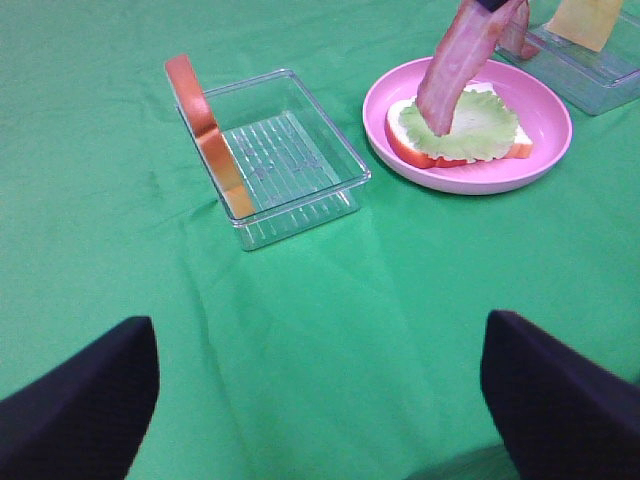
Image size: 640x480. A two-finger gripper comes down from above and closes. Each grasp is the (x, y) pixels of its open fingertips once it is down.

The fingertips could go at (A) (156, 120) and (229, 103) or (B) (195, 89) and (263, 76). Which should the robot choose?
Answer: A

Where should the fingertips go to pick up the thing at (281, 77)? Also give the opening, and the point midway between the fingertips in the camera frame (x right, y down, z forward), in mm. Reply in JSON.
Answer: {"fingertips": [[301, 138], [355, 144]], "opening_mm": 57, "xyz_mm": [11, -79, 510]}

